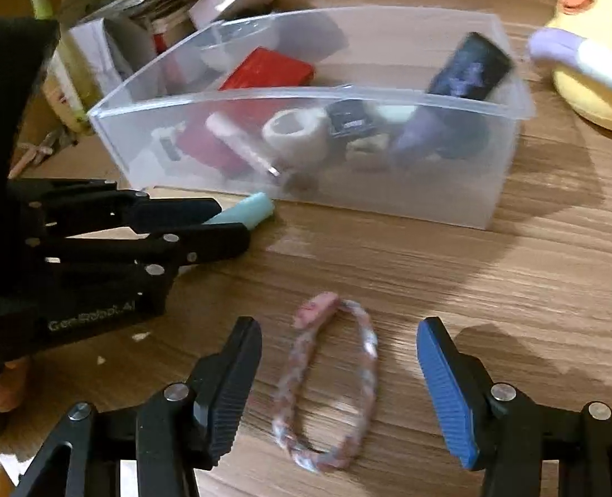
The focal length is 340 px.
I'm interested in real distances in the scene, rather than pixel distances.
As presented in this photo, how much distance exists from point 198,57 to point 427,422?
0.323 metres

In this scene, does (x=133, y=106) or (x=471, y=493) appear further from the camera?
(x=133, y=106)

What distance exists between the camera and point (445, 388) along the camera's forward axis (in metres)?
0.083

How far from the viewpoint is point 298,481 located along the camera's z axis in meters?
0.109

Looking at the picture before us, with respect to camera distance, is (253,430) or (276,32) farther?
(276,32)

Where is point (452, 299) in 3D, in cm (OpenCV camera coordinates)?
(6.5, 2.3, 14.3)

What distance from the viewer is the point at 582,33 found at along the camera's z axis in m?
0.139

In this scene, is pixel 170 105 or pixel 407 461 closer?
pixel 407 461

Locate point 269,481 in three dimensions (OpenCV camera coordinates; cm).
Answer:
(-1.6, 9.0, 11.1)

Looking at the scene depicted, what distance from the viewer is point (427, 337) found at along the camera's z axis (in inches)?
4.08

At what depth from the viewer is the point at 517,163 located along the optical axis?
18.6cm

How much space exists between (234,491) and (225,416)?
65mm

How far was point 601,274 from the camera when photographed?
0.415 feet

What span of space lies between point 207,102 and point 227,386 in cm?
13.4

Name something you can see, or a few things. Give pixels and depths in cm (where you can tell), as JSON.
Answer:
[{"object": "bin", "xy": [399, 200], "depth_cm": 16.9}, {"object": "pink braided bracelet", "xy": [326, 389]}]

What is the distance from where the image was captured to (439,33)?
8.45 inches

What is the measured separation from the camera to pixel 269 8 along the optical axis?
0.330 metres

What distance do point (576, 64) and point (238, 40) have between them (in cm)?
28.4
